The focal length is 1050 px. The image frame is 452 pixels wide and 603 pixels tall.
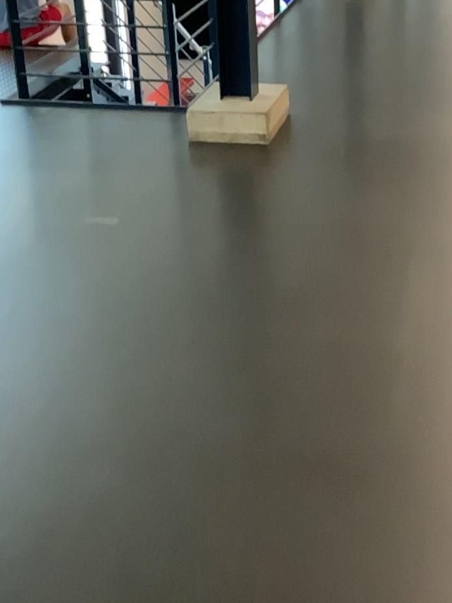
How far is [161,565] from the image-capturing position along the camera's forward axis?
2.25 metres

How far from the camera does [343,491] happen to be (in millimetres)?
2429

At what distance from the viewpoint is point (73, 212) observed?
13.2ft

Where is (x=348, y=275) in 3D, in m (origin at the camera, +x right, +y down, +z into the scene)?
(0.40, -0.08, 3.43)

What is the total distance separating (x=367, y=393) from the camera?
2.79m

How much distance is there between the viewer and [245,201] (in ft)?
13.3

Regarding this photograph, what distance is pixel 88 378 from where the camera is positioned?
2.93m

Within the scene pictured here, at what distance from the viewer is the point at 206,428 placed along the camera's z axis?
2.69 m

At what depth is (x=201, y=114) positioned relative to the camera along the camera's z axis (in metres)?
4.82

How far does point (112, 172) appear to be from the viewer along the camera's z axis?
173 inches

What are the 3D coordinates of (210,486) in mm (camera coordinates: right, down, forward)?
(-33, 430, 2473)
